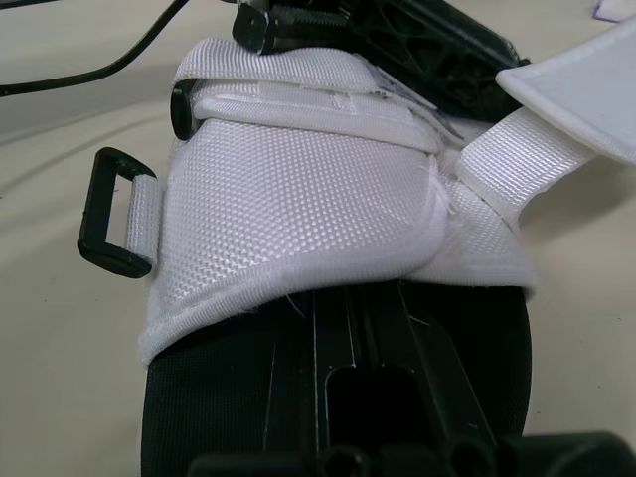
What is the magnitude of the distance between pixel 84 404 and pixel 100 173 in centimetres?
6.2

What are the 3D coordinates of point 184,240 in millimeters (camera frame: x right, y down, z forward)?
(-28, 0, 80)

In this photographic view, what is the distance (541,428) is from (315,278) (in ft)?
0.244

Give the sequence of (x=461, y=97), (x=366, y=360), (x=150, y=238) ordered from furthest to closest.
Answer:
(x=461, y=97), (x=150, y=238), (x=366, y=360)

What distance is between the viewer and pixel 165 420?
0.074 m

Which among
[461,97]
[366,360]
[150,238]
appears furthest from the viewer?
[461,97]

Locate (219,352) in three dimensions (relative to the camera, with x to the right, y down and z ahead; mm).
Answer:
(-20, 22, 76)

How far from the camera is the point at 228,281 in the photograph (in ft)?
0.231

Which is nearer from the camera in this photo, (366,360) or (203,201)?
(366,360)

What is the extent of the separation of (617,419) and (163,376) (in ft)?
0.354

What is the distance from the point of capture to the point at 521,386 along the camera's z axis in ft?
0.297

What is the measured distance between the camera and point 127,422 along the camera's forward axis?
0.097 metres

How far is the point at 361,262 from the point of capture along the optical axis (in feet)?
0.225

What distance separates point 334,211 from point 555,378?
0.257ft

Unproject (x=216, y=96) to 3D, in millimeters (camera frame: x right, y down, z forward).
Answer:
(-24, -34, 92)

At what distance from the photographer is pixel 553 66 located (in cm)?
9.8

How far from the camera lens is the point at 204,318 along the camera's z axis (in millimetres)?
72

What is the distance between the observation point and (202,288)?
0.073 metres

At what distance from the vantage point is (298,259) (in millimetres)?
67

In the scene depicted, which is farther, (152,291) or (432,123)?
(432,123)

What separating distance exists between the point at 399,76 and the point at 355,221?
5.9 centimetres

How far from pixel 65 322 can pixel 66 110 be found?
146 millimetres

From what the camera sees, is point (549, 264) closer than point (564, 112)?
No
